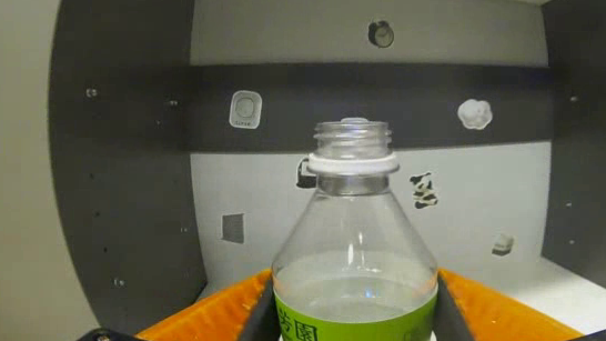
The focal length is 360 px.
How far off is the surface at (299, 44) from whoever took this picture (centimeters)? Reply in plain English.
The distance between the camera and the surface at (299, 44) comes out to 38.8cm.
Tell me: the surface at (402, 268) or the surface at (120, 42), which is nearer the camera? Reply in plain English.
Between the surface at (402, 268) and the surface at (120, 42), the one more in the foreground is the surface at (402, 268).
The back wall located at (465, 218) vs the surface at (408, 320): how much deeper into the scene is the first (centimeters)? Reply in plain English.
Subtracting the depth of the surface at (408, 320) from that of the back wall located at (465, 218) gives 31.5cm.
